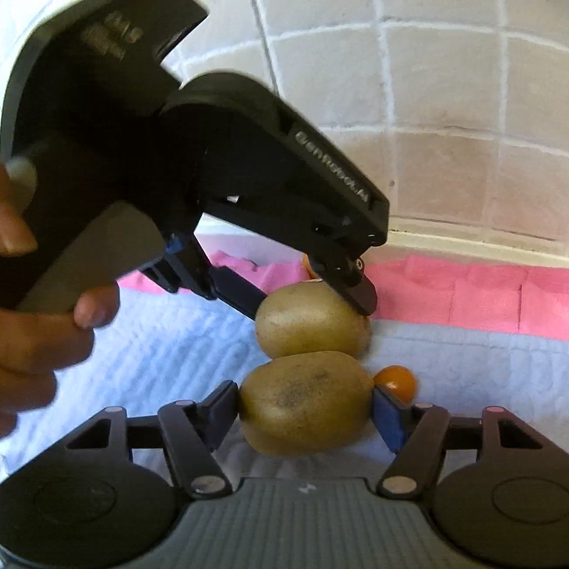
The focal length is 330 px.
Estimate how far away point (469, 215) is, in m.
0.21
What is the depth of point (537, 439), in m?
0.06
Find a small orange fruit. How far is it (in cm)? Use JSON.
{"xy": [396, 381], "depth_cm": 16.7}
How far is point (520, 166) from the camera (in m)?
0.17
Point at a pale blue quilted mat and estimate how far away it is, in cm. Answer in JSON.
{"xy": [164, 350], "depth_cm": 22.3}
